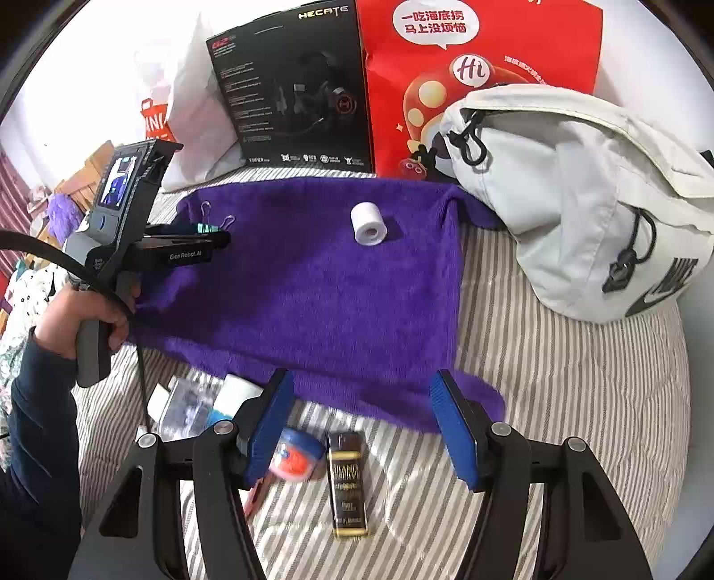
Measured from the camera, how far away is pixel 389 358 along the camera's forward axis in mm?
198

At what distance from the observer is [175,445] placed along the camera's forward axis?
0.063 metres

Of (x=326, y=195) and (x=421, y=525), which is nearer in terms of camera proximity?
(x=421, y=525)

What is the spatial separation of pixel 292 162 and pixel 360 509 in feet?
1.334

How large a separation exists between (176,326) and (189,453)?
22.0cm

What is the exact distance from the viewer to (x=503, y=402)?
16.4cm

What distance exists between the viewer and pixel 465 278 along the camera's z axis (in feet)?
0.765

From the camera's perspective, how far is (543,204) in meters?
0.157

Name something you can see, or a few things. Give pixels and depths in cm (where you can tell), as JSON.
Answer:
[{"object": "clear packet", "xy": [192, 406]}, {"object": "white tape roll", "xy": [368, 224], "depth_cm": 23.5}, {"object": "grey backpack", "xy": [580, 201], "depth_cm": 12.4}, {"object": "black headset box", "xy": [295, 89], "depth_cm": 24.5}, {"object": "purple cloth", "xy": [313, 290], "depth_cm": 23.6}, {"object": "red bag", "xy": [482, 67]}]

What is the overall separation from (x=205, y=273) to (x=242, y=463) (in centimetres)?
25.6

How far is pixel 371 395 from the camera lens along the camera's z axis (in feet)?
0.504

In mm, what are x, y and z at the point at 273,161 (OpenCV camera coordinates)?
(-133, -212, 355)

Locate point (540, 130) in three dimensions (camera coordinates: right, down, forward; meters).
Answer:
(0.120, -0.117, 0.129)

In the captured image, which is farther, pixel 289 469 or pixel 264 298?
pixel 264 298

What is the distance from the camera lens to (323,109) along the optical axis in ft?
0.865

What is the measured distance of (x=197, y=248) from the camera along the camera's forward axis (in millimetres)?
203

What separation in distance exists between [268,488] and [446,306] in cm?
18.5

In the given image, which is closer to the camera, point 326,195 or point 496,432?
point 496,432
